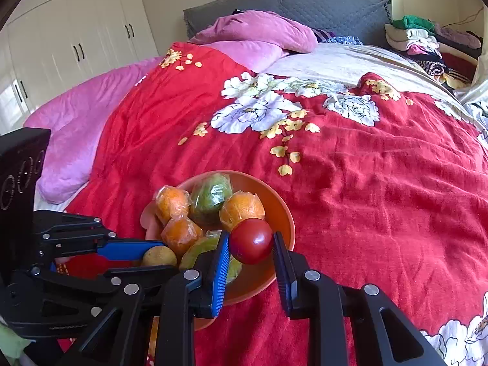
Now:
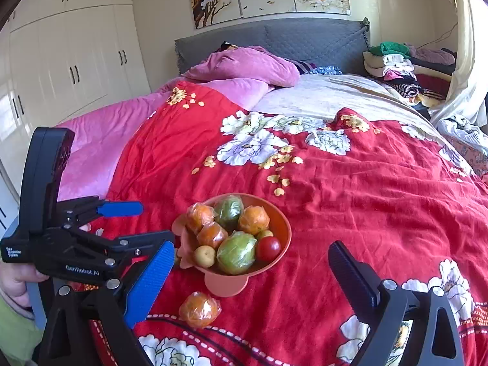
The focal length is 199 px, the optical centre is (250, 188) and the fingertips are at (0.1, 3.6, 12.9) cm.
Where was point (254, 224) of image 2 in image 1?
[238, 221]
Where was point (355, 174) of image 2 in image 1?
[389, 152]
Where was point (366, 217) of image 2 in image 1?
[404, 217]
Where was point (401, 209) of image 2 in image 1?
[448, 209]
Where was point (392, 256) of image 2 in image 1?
[436, 284]
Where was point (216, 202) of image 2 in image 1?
[195, 184]
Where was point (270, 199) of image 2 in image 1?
[272, 179]
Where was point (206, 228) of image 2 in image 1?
[171, 224]
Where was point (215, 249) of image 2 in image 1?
[178, 256]
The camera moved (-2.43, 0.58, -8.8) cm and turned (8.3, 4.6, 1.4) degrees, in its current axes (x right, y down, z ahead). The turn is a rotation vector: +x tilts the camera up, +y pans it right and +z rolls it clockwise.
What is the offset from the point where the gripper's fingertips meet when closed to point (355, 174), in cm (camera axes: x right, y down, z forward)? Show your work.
In image 1: (389, 152)
Lens distortion: too large to triangulate
Depth ≈ 30.2 cm
Right of the camera ≈ 17.6 cm
Down from the camera ≈ -2.3 cm
Offset = (right, down, depth) − fingertips = (17.6, -2.3, 30.2) − (0.1, 3.6, 12.9) = (17.5, -5.9, 17.3) cm
Would closing now pinch that exact spot? no
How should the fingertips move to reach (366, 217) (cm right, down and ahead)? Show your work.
In image 1: (404, 217)
Lens distortion: large, but it mostly cancels out here
Corrected for the turn = (404, 217) rotated by (-8.3, -4.6, -1.4) degrees = (385, 241)
Disparity in y = 241 − 217 = 24 px
Pixels from centre = 241 − 188 = 53 px
Depth = (focal length × move down − pixels from centre × move ahead) / disparity = (199 × 0.58 − 53 × (-8.8)) / 24 = (115.42 − (-466.4)) / 24 = 581.82 / 24 = 24.2 cm
Right of the camera ≈ 16.1 cm
Down from the camera ≈ 4.1 cm
Offset = (right, down, depth) − fingertips = (16.1, 4.1, 24.2) − (0.1, 3.6, 12.9) = (16.0, 0.5, 11.3) cm
Would closing now pinch that exact spot? no
